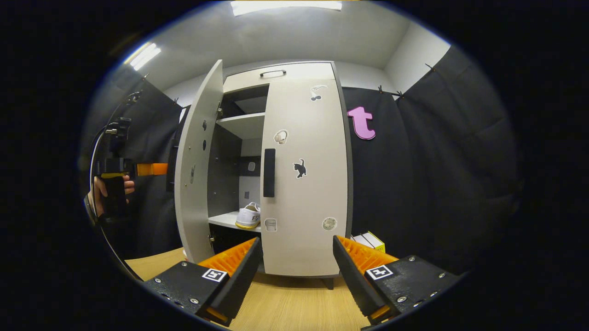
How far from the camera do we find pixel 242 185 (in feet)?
2.508

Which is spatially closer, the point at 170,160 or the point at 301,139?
the point at 301,139

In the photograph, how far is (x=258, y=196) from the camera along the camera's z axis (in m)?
0.744

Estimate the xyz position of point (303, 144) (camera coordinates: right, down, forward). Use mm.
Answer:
(25, -82, 425)

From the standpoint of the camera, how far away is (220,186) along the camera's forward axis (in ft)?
1.954

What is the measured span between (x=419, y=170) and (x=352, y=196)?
751 mm

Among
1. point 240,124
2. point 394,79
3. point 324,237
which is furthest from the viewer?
point 394,79

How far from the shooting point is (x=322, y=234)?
1.245 ft

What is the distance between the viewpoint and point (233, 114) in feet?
2.151

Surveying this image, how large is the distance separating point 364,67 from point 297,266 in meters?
2.753

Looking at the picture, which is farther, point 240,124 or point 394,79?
point 394,79

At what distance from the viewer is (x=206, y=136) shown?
1.539 ft

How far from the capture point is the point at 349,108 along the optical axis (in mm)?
946

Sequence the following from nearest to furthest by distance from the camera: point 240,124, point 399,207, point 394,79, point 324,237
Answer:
point 324,237 < point 240,124 < point 399,207 < point 394,79

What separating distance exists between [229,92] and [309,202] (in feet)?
2.051

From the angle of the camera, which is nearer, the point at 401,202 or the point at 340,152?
the point at 340,152

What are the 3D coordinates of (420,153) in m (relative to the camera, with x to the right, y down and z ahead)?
(0.851, -0.121, 0.717)

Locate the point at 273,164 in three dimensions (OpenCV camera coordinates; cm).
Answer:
(-5.8, -1.4, 39.0)

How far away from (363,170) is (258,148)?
0.652 m

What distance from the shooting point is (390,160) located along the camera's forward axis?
2.724ft

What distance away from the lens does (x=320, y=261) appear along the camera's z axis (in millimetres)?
366

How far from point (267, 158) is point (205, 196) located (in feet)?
1.037

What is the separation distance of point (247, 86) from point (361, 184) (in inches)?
34.18
